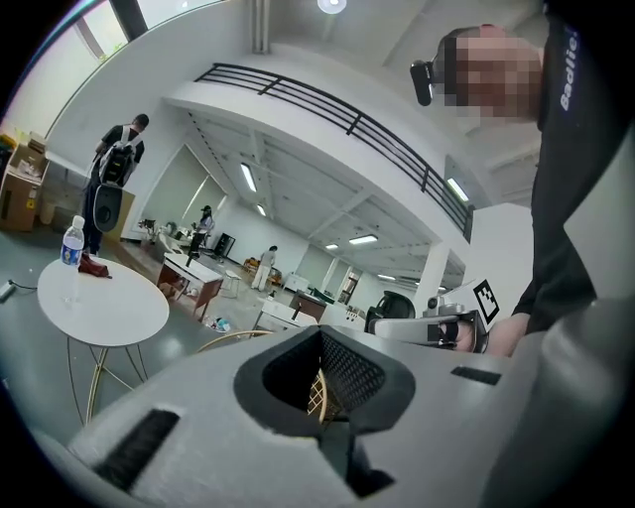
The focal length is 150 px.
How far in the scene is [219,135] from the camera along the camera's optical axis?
2357mm

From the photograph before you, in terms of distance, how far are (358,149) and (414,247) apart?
8.773ft

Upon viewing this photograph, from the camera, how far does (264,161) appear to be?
106.10 inches

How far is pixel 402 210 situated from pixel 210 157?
16.823ft

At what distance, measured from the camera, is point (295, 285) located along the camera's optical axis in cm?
533.7

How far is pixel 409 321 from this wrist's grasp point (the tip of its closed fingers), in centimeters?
10.7

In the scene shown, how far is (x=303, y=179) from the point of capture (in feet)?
9.65

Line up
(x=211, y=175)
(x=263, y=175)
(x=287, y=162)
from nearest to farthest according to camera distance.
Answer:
1. (x=287, y=162)
2. (x=263, y=175)
3. (x=211, y=175)

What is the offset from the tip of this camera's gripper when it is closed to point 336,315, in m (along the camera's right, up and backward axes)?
(0.607, -1.913, -4.442)

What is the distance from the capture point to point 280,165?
275.3 cm

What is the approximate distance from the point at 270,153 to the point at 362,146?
1723mm

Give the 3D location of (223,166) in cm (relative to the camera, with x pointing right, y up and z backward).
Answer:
(-302.0, 281.7, -397.5)

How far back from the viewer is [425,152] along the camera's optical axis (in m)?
2.34

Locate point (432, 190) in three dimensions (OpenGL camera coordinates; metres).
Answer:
(2.153, 1.176, -2.300)

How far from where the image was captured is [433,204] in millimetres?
1961

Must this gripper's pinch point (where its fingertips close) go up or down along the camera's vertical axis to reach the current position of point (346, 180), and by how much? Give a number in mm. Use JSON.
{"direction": "up", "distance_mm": 1286}

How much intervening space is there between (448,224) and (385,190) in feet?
4.70

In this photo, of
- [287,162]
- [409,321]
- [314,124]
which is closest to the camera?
[409,321]

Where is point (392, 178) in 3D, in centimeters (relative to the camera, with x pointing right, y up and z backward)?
(101.5, 102.3, -178.7)

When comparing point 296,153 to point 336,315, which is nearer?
point 296,153

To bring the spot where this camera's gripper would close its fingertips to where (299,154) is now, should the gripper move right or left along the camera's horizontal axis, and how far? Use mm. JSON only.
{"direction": "left", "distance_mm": 312}

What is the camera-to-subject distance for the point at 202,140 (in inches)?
107.18

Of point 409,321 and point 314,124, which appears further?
point 314,124

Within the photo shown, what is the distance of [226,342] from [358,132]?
3.38 metres

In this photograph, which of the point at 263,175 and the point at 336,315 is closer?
the point at 263,175

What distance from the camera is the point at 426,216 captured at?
1910 millimetres

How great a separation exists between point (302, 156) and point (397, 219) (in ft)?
6.92
